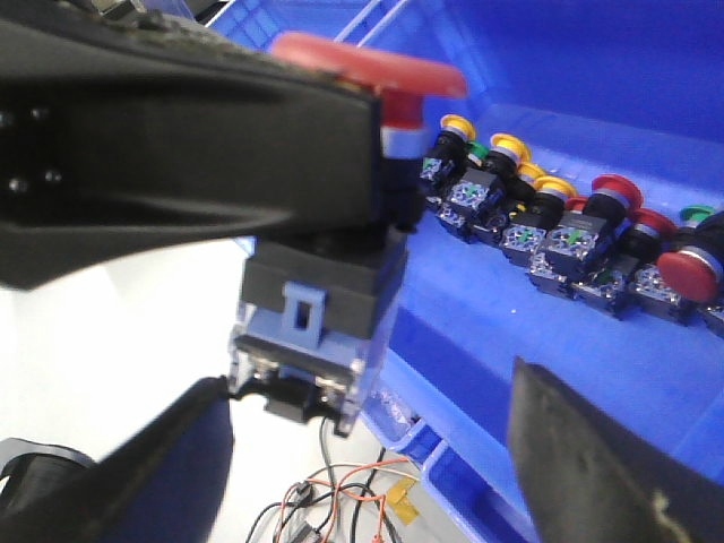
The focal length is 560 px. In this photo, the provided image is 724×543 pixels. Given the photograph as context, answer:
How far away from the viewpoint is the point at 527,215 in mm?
471

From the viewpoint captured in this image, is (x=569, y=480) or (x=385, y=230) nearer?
(x=569, y=480)

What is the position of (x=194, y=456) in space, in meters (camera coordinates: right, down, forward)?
(-0.028, 0.033, 0.094)

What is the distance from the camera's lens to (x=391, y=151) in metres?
0.105

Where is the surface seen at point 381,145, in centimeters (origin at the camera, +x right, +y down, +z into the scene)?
(0.4, -1.9, 9.5)

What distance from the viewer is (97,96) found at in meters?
0.098

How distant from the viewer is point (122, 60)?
0.093 m

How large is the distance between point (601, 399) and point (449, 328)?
139mm

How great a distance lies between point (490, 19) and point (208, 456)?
20.31 inches

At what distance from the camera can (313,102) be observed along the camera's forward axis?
92mm

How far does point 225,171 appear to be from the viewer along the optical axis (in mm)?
99

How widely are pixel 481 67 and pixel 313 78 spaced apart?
540mm

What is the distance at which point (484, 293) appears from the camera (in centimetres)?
48.4

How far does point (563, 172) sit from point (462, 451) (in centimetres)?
35.3

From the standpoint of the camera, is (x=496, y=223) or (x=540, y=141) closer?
(x=496, y=223)

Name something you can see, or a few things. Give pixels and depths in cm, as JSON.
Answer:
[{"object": "blue bin", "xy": [635, 57], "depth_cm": 43.3}]

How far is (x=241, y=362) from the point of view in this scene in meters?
0.122

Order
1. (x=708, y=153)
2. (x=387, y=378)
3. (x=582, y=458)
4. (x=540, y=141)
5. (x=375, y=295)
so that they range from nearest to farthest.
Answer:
(x=582, y=458), (x=375, y=295), (x=387, y=378), (x=708, y=153), (x=540, y=141)
